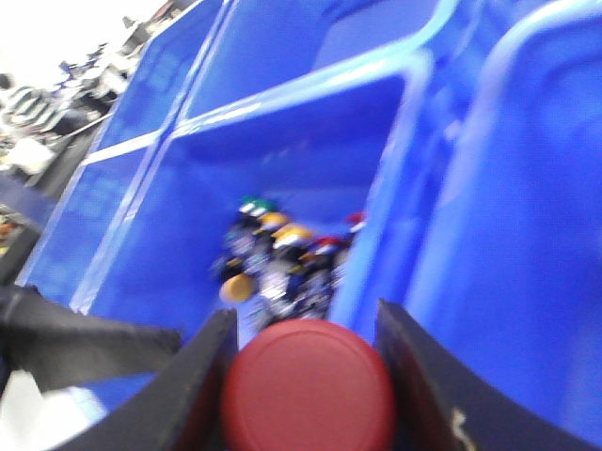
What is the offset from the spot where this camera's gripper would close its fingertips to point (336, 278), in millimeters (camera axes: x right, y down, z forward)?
(36, 33, 352)

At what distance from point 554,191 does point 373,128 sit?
0.539ft

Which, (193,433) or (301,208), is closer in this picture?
(193,433)

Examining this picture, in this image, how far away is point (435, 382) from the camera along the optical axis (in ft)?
0.254

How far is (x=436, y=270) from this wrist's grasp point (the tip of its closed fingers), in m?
0.125

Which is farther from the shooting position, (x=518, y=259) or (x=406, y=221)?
(x=406, y=221)

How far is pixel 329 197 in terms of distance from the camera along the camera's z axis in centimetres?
57.0

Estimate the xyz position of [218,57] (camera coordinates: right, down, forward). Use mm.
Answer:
(-113, -223, 661)

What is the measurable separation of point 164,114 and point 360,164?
736 millimetres

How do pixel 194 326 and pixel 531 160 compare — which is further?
pixel 194 326

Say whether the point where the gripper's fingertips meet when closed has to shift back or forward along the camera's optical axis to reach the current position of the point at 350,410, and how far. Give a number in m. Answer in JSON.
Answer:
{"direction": "back", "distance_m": 0.020}

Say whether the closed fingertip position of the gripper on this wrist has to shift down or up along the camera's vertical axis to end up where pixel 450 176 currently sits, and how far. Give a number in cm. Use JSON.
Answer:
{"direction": "up", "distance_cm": 5.2}

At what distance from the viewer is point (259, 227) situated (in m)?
0.612

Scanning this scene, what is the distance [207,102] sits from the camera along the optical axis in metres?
0.649

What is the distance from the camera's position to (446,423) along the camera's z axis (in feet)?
0.222

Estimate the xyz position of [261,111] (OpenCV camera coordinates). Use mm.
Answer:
(-36, -101, 453)

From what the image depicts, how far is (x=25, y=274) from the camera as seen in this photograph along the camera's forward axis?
89.9cm

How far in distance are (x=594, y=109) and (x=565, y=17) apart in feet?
0.229

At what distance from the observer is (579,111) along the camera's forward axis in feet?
0.916

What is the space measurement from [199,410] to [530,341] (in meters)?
0.238

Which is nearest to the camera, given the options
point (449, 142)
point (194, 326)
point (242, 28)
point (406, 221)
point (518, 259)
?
point (518, 259)

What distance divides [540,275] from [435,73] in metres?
0.140

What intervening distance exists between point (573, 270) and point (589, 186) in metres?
0.057

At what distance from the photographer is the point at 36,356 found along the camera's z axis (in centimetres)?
19.0

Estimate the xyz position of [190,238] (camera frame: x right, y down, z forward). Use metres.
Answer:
(-0.147, 0.032, 0.633)

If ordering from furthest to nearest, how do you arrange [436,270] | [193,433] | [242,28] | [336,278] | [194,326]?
[242,28] > [194,326] > [336,278] > [436,270] > [193,433]

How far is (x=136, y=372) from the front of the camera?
7.74 inches
